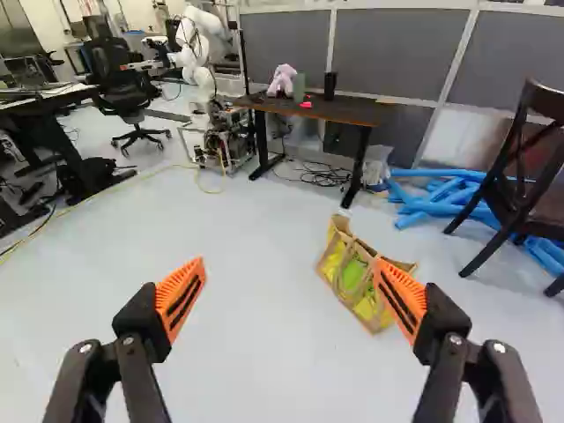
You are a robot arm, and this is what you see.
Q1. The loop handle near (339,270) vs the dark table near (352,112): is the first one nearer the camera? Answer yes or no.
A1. yes

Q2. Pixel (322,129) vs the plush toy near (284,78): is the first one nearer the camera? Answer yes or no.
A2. no

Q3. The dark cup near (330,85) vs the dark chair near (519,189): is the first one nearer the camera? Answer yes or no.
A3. no

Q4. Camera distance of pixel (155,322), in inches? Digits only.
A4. 4.5

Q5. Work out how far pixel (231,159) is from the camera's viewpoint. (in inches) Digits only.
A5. 75.1

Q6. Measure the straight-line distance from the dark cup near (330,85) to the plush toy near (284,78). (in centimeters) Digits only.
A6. 35.5

